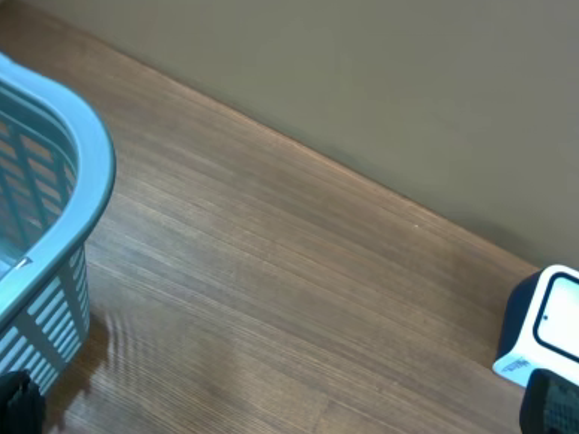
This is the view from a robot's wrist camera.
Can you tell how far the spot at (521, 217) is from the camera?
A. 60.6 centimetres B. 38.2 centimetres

A

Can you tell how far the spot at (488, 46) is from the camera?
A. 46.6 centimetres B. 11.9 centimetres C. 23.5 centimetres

A

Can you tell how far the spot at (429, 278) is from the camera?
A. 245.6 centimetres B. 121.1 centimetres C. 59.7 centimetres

C

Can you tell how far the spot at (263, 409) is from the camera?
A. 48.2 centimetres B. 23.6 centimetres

A

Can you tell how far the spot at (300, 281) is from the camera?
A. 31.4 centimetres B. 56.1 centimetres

B

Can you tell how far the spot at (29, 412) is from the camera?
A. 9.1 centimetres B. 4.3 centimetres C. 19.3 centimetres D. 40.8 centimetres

A

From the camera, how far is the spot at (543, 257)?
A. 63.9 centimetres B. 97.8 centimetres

A

